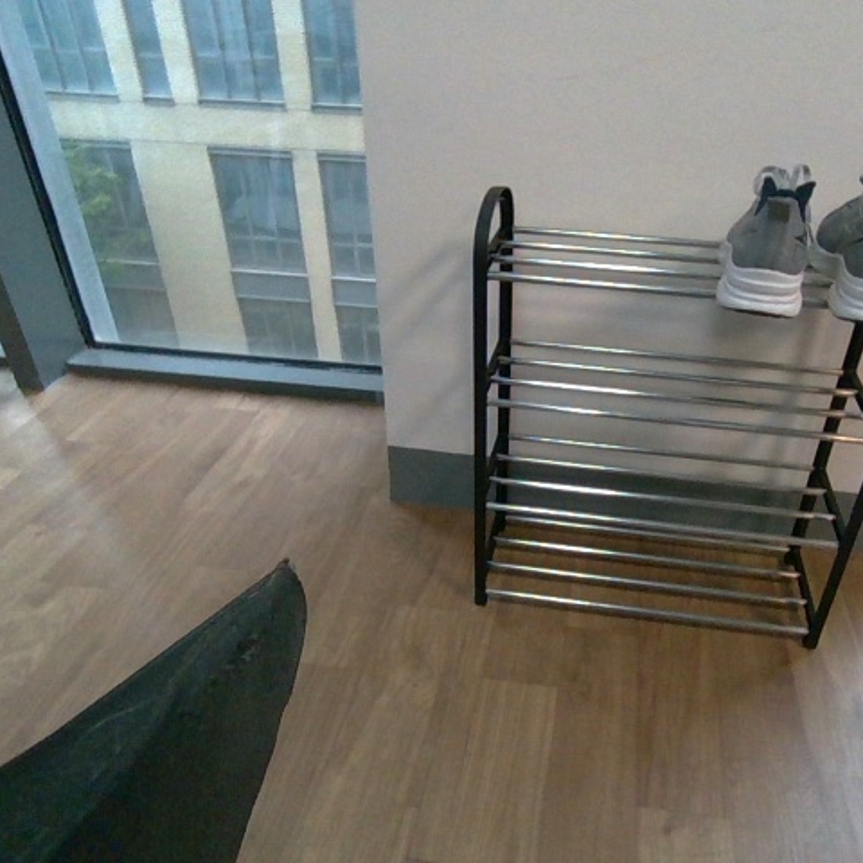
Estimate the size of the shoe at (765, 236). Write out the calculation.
Physical size ≈ 13.8 cm
Edges: (757, 314), (773, 165)
Size in pixels = sqrt((773 - 757)^2 + (314 - 165)^2) = 150 px
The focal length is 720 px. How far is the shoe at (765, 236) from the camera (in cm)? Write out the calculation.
Distance from the camera = focal length * physical size / size in pixels = 720 * 13.8 / 150 = 66.2 cm
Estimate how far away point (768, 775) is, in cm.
75.9
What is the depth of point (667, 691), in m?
0.845
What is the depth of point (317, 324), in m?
1.386
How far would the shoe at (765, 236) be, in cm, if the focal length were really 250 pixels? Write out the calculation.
Distance from the camera = focal length * physical size / size in pixels = 250 * 13.8 / 150 = 23.0 cm
